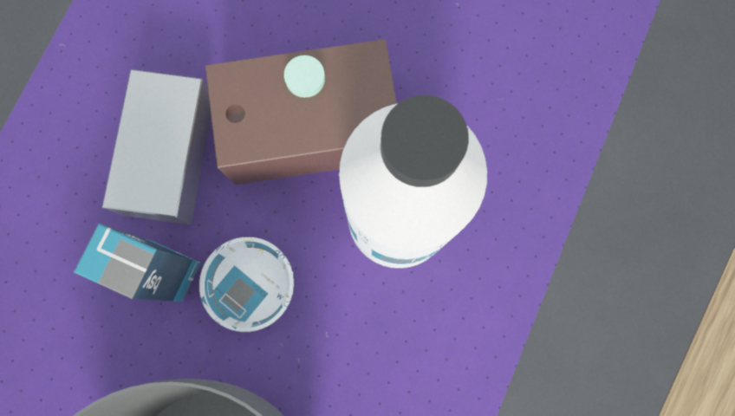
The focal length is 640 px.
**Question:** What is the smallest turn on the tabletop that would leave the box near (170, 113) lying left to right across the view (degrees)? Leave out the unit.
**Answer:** 82

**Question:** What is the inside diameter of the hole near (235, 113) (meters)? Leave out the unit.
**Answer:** 0.01

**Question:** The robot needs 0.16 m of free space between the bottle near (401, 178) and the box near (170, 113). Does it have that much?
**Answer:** No.

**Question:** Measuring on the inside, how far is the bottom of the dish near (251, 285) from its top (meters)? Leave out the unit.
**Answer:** 0.01

